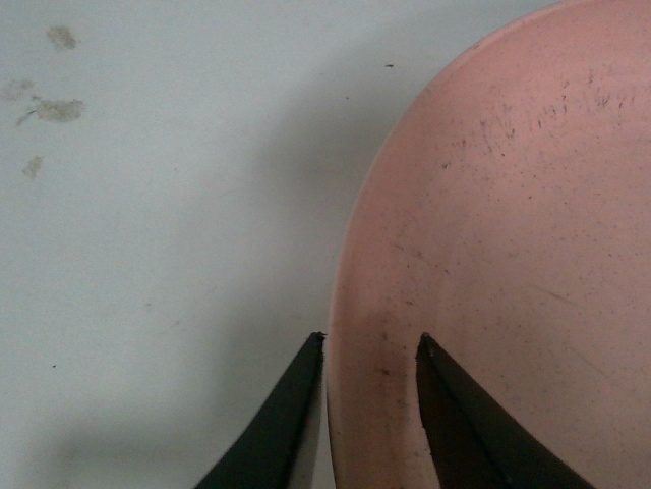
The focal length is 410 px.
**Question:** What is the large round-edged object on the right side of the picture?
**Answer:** A plate or shallow dish

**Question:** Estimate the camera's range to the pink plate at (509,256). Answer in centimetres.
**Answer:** 11.6 centimetres

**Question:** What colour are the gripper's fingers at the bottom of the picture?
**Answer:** The gripper's fingers are black.

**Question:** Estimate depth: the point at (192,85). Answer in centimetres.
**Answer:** 14.0 centimetres

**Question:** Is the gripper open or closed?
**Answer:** The gripper is open, with a gap between its two fingers.

